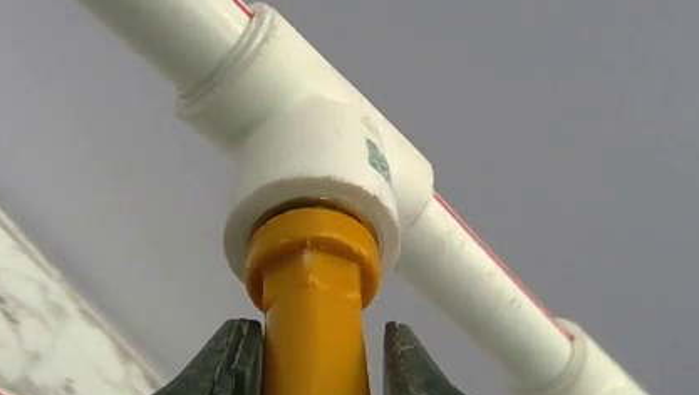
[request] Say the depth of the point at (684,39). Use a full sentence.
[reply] Judging by eye, the point at (684,39) is 0.542 m from the camera.
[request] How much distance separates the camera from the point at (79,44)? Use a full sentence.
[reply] Relative to the camera, the point at (79,44) sits at a depth of 0.603 m.
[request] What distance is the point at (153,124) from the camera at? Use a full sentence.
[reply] The range from the camera to the point at (153,124) is 0.617 m.
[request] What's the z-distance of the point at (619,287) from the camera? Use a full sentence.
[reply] The distance between the camera and the point at (619,287) comes out to 0.612 m.
